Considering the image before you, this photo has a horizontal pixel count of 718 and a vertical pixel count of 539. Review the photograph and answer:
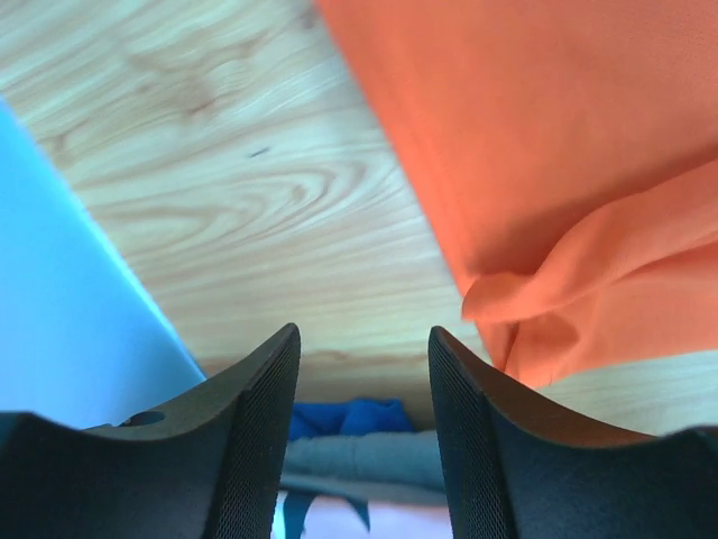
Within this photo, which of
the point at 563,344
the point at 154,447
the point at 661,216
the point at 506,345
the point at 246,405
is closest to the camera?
the point at 154,447

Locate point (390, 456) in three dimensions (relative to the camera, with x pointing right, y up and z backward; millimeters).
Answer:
(14, -108, -257)

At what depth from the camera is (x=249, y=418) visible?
0.082m

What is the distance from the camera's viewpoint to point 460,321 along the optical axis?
0.805ft

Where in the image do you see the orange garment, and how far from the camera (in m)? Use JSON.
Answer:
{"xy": [539, 168], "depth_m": 0.186}

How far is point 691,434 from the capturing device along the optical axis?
32 mm

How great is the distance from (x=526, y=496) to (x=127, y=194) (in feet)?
0.836

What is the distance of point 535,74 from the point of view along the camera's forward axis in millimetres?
166

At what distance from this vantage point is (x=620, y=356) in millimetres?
233

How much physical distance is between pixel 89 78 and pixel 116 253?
0.382 feet

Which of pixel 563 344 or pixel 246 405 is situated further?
pixel 563 344

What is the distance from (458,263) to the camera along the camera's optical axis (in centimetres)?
22.3

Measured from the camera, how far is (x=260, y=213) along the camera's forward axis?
232 millimetres

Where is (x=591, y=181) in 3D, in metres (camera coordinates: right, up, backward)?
(0.095, 0.039, -0.184)

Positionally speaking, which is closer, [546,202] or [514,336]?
[546,202]

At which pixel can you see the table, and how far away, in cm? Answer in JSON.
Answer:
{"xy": [224, 168], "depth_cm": 22.1}

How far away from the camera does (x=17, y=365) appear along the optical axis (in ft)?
0.883

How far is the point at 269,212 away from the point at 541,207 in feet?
0.440

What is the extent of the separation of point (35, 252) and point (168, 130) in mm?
148
